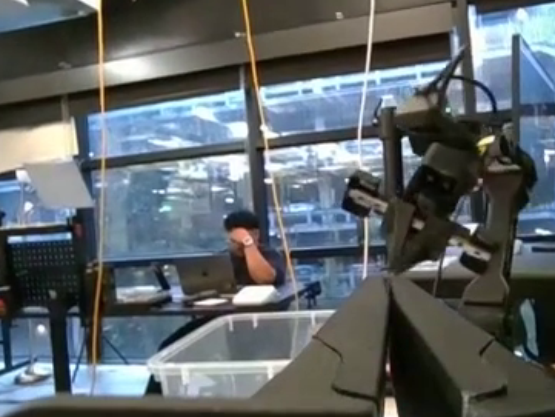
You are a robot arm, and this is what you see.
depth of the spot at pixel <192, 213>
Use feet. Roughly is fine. 12ft
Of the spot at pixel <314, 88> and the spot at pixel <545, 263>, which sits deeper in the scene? the spot at pixel <314, 88>
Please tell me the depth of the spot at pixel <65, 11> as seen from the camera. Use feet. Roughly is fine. 11ft
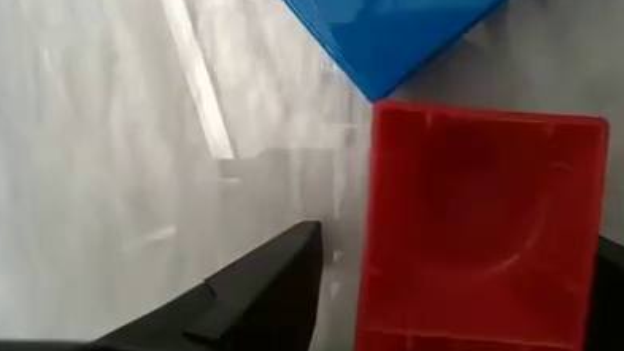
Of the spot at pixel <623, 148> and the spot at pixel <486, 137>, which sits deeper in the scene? the spot at pixel <623, 148>
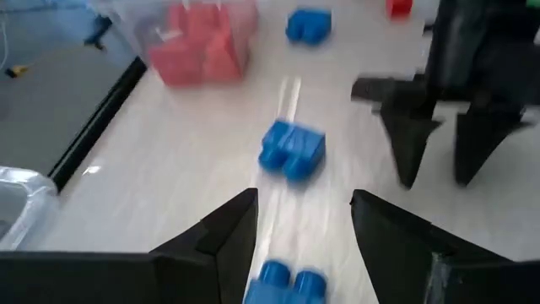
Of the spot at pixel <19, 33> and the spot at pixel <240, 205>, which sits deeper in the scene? the spot at pixel <19, 33>
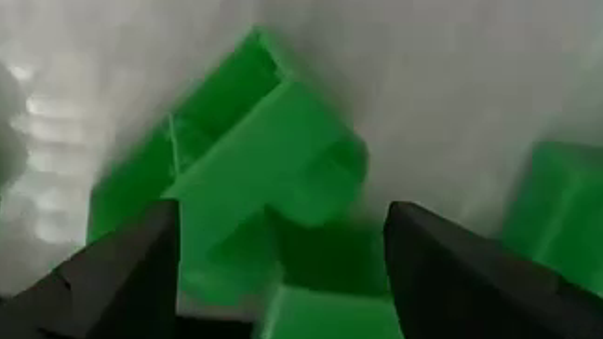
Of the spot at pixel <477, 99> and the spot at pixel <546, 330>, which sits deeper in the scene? the spot at pixel <477, 99>
